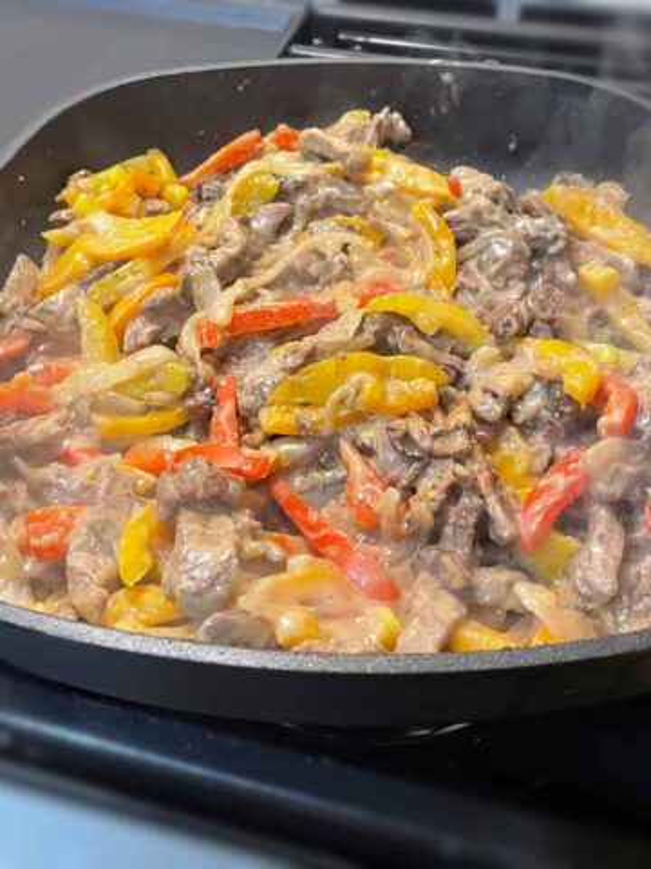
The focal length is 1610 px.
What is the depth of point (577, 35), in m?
0.860
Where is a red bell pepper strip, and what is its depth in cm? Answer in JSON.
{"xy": [284, 314], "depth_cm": 65.0}
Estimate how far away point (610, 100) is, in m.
0.749
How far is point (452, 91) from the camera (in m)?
0.784
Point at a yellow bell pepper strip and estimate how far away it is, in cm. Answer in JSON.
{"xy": [349, 366], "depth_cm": 61.7}
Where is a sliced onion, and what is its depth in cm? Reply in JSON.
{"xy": [111, 373], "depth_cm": 63.9}
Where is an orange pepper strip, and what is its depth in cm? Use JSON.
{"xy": [226, 158], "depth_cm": 76.4}
